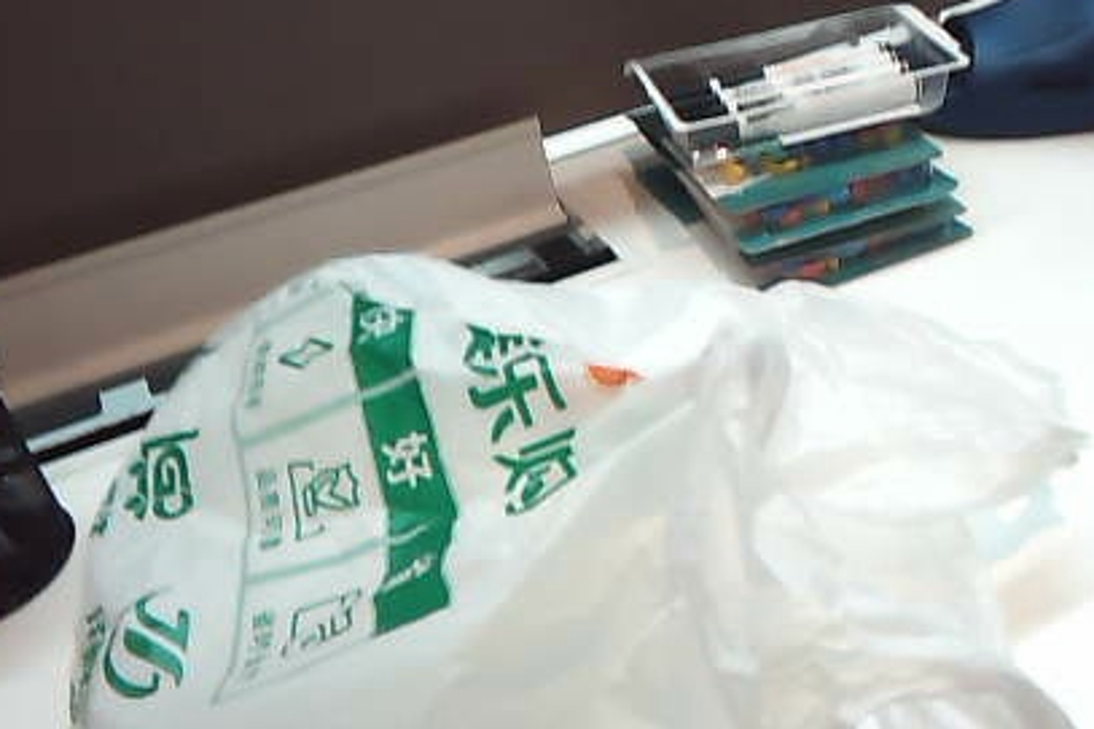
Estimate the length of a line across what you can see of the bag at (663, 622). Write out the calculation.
Real size ~ 28.9 cm
Edge pixels: (81, 622), (993, 622)
Apparent size = 993 - 81 = 912 px
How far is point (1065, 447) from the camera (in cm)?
44.6
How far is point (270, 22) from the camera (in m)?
0.66
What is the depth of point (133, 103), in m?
0.65
